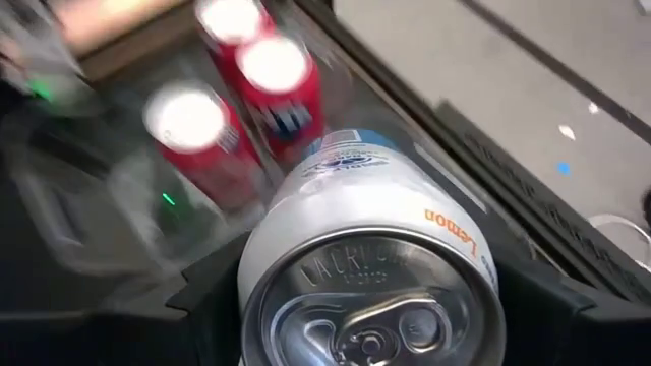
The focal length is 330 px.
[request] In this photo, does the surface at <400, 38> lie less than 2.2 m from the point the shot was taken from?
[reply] Yes.
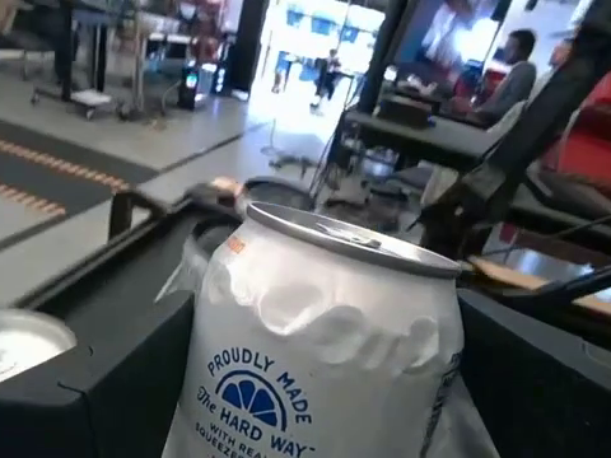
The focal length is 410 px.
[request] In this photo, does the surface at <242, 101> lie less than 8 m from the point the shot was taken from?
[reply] Yes.
